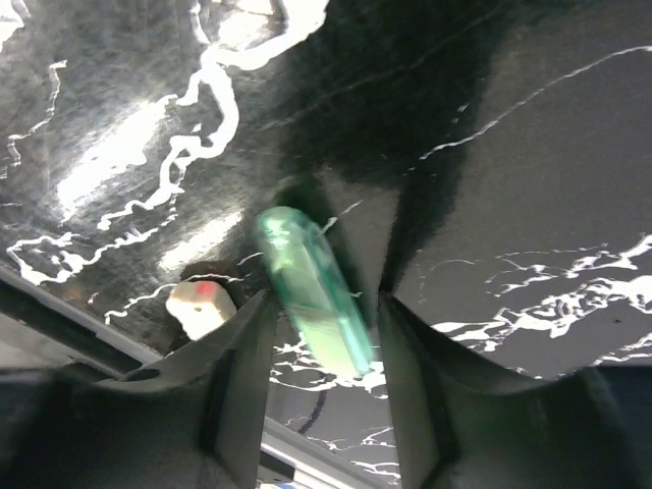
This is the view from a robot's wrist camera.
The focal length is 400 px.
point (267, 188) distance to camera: 119 mm
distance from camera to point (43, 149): 119 mm
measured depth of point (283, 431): 270 mm
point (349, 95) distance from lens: 94 mm
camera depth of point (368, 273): 140 mm
